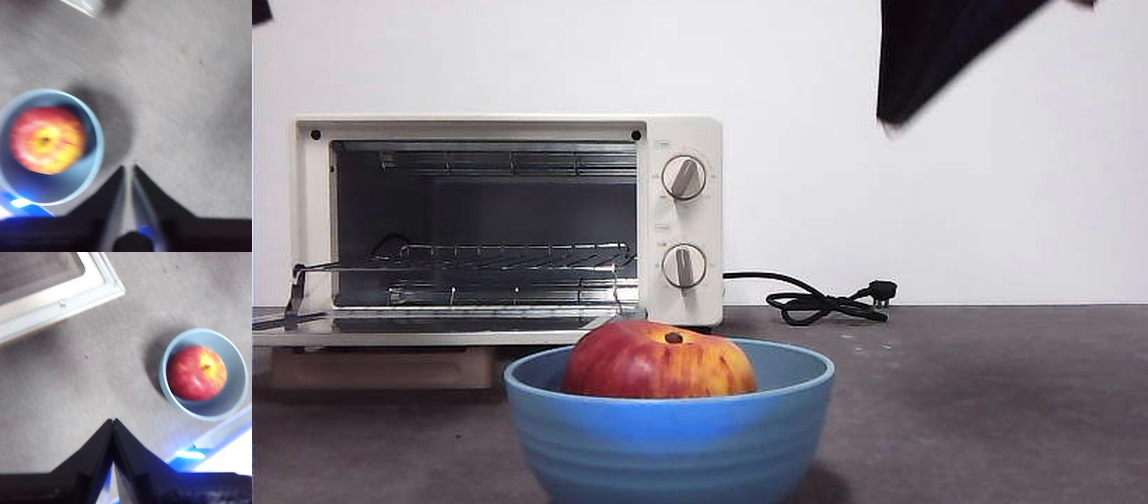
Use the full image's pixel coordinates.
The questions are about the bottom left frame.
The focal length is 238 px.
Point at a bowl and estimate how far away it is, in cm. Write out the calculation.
Location: (235, 388)
Edges: (167, 347), (243, 401)
Apparent size = sqrt((243 - 167)**2 + (401 - 347)**2) = 93 px
Real size ~ 11.9 cm
Distance from the camera = focal length * real size / apparent size = 238 * 11.9 / 93 = 30.5 cm
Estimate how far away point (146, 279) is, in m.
0.377
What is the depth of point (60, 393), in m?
0.316
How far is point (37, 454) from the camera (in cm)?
29.6
